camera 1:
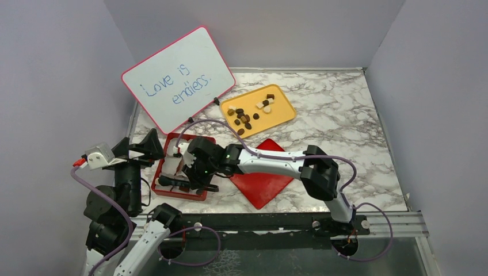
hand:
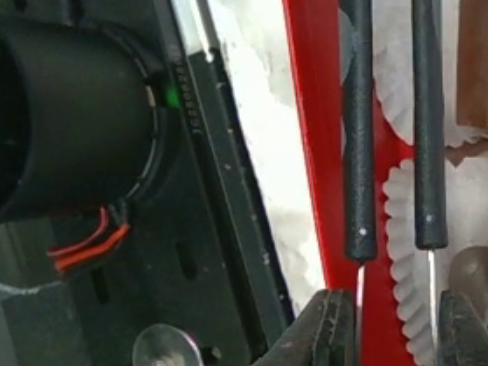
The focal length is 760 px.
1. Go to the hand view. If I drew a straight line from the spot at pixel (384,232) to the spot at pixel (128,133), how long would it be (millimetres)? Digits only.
89
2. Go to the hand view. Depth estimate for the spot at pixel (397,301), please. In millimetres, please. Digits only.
216
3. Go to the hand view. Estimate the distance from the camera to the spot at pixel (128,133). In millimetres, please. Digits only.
254
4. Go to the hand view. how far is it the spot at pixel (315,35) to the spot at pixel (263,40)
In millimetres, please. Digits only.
70
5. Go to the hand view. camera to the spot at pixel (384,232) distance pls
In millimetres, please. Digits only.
217
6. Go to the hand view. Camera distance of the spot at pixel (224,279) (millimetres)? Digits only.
266
